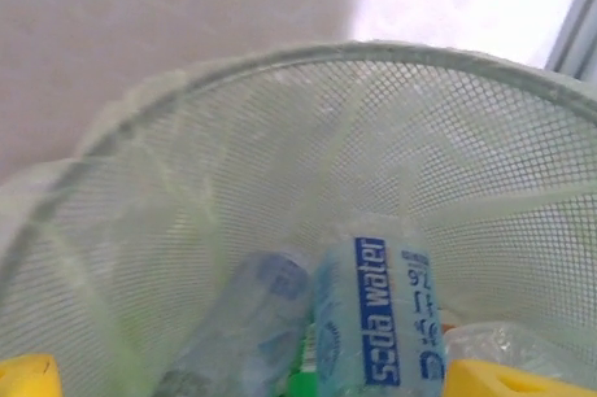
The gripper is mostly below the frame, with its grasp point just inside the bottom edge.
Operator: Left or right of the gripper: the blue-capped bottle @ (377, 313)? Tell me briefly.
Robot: Right, as far as I can tell.
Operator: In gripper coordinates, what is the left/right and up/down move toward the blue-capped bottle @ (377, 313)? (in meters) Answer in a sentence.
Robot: You'd move 0.058 m to the right and 0.082 m down.
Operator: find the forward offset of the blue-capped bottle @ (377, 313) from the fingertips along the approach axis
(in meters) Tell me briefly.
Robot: About 0.124 m.
